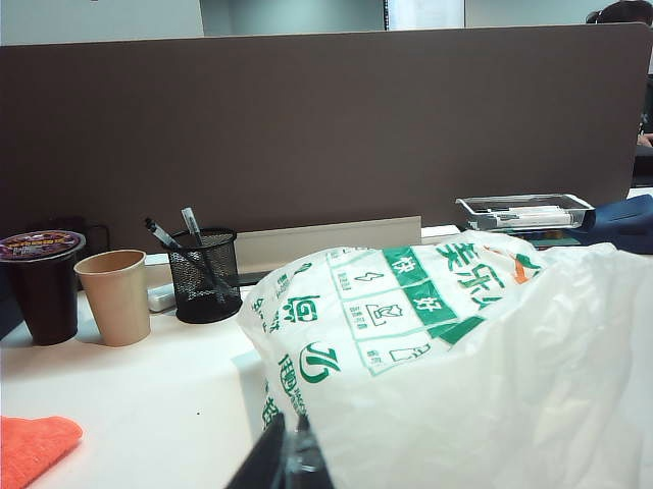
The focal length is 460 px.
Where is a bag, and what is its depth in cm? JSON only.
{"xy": [463, 362], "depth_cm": 21.5}
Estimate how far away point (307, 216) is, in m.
0.783
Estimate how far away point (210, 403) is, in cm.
42.1
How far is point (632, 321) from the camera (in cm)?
22.2
